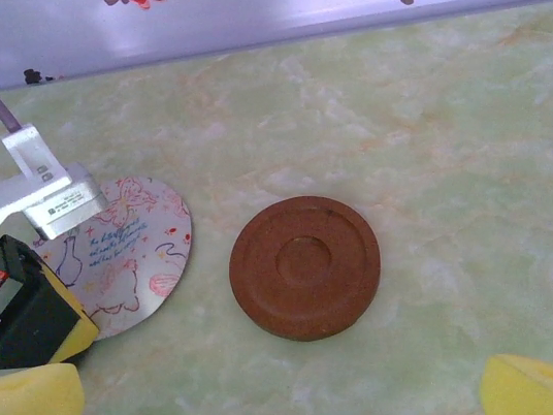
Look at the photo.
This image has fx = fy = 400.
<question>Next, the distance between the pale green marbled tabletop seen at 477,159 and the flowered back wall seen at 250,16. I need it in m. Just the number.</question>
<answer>0.295</answer>
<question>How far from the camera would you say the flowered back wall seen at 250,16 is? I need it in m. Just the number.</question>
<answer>0.457</answer>
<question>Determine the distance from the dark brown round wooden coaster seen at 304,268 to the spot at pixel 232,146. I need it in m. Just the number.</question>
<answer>0.150</answer>
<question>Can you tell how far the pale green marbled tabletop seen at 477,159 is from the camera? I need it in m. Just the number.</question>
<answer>0.313</answer>
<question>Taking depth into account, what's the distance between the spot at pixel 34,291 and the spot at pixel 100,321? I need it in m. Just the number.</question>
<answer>0.086</answer>
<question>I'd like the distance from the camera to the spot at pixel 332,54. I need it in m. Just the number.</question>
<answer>0.418</answer>
